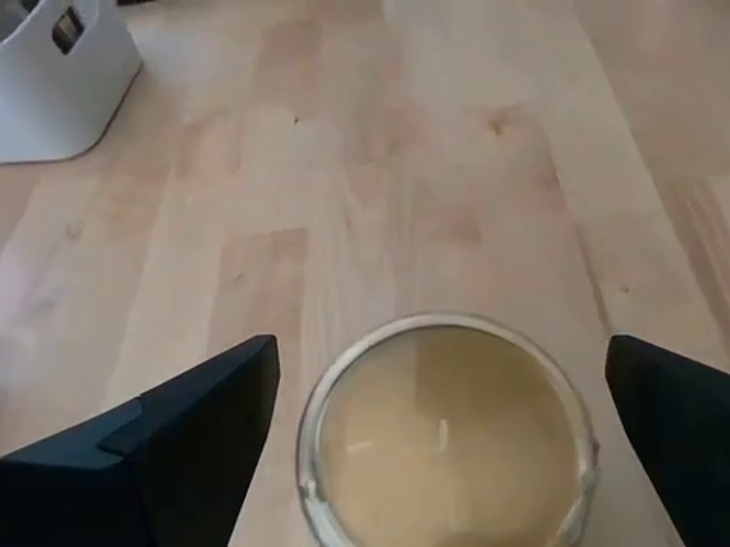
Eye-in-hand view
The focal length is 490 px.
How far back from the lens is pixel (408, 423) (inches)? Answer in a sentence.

The camera is 3.8 inches from pixel (408, 423).

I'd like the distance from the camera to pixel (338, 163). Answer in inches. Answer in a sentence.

It's roughly 11.8 inches from the lens.

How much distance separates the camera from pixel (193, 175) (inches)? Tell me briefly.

Depth: 12.5 inches.

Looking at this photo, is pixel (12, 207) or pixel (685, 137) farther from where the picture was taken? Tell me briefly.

Pixel (12, 207).

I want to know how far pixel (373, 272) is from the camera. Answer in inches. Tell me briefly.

Depth: 9.9 inches.

